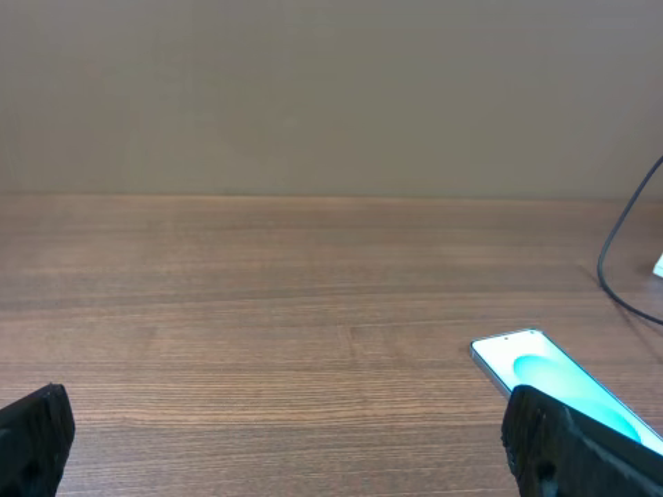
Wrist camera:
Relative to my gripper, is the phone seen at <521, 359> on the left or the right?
Right
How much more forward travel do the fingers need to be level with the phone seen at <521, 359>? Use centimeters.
20.5 cm
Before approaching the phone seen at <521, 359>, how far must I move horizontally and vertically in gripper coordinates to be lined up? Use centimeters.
Right 17.9 cm, down 15.8 cm
